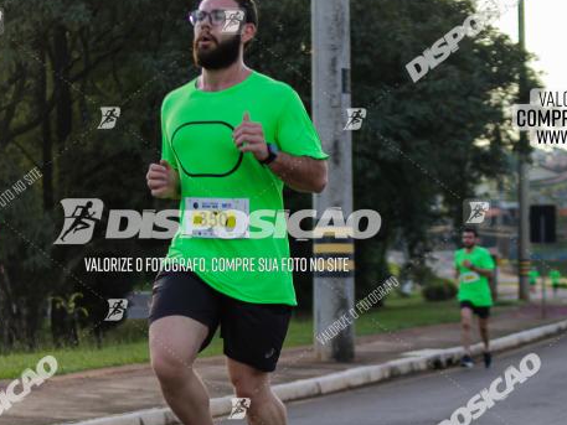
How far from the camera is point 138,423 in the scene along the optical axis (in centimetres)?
1046

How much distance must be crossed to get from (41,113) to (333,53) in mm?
12325

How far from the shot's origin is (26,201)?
75.1 feet

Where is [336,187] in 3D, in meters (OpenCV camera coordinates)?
(0.64, -0.30, 15.50)

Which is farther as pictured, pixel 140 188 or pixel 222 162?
pixel 140 188

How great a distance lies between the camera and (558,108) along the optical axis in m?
29.7

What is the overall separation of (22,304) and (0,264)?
1.59 metres

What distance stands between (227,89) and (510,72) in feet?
81.9

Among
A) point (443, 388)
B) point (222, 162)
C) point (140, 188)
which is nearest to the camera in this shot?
point (222, 162)

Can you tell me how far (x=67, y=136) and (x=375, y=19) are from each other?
6.88 meters

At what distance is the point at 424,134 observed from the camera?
26.4 metres

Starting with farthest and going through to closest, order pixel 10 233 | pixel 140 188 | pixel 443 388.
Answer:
pixel 140 188
pixel 10 233
pixel 443 388

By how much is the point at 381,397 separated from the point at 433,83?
13933 millimetres

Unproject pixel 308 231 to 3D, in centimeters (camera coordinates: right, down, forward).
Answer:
(46, 35, 2374)

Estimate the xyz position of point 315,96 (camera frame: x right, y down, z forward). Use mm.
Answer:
(388, -1408, 15547)

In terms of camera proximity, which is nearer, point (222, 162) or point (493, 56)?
point (222, 162)

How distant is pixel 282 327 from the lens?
17.3 ft

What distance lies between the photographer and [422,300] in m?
50.8

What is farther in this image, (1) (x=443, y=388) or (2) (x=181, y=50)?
(2) (x=181, y=50)

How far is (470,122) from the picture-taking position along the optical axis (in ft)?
86.8

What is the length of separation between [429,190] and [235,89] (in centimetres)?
2546

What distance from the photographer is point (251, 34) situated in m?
5.34

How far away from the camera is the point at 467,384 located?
14.5 meters
